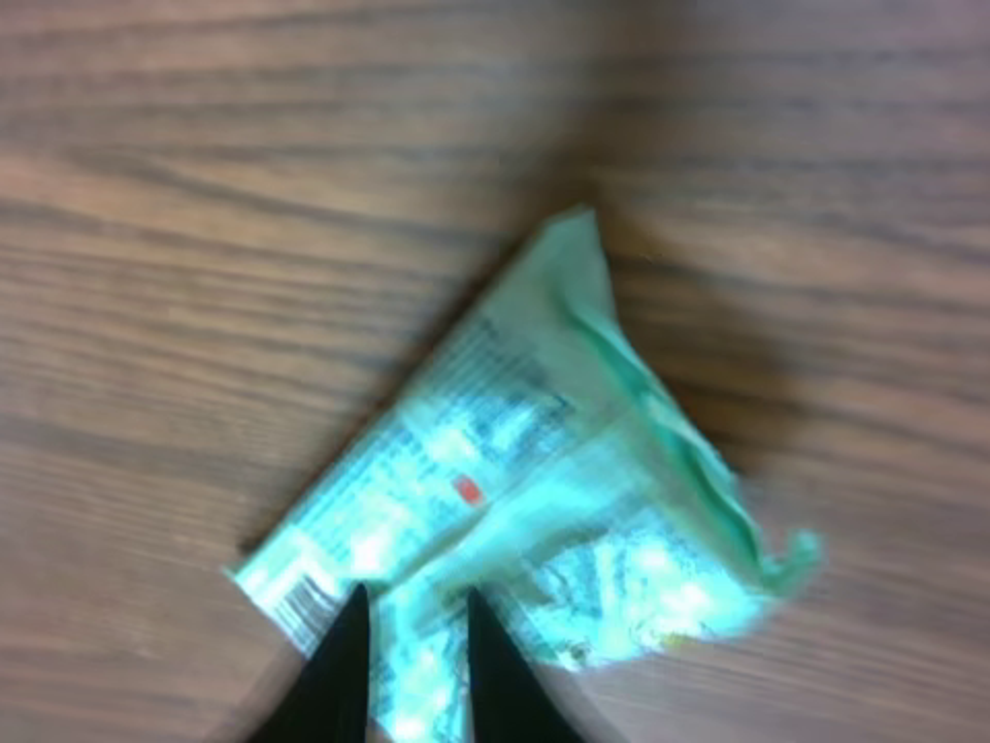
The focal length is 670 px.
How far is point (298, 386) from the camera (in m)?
0.153
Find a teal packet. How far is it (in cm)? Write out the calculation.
Position in the image: (537, 483)
Opposite edges: (403, 388), (664, 649)
Size in pixels = sqrt((664 - 403)^2 + (649 - 388)^2) = 369 px
Physical size ≈ 6.7 cm
Distance = focal length * physical size / size in pixels = 670 * 6.7 / 369 = 12.2 cm
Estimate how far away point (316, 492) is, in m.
0.152
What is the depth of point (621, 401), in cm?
11.1
